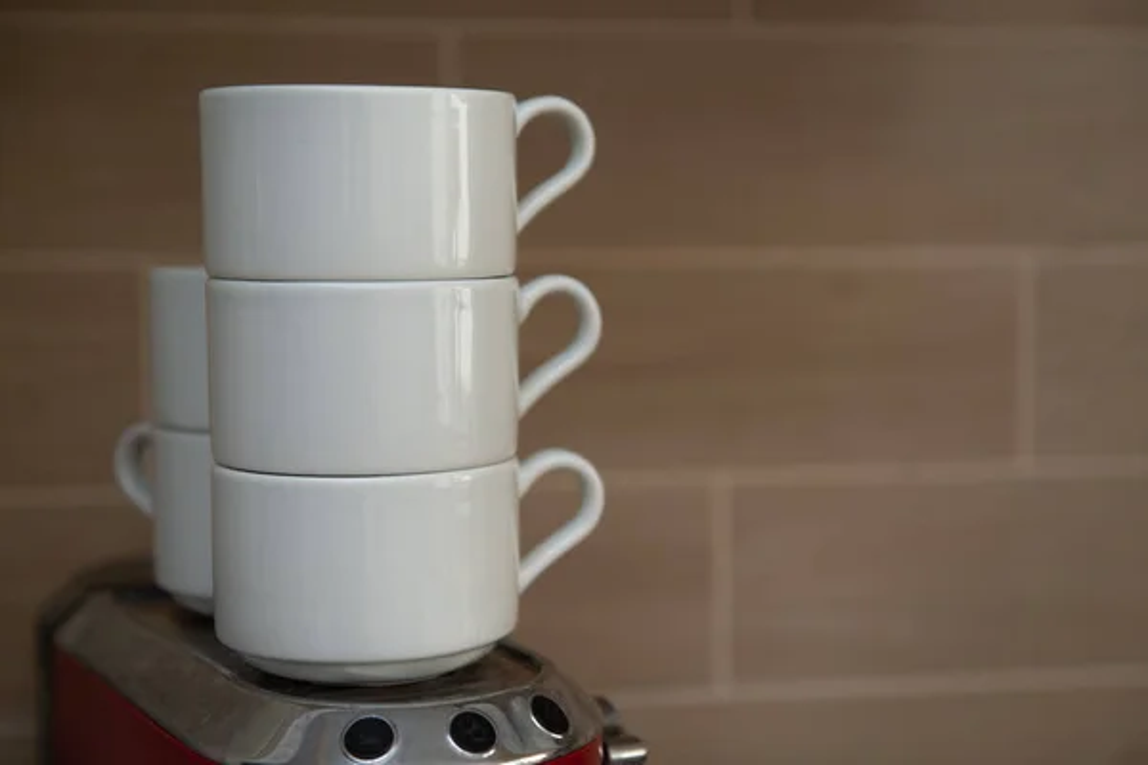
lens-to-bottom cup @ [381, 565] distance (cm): 63.1
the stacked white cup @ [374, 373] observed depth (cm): 62.6
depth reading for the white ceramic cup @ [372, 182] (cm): 62.3
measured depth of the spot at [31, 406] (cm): 87.0
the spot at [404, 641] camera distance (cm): 63.3
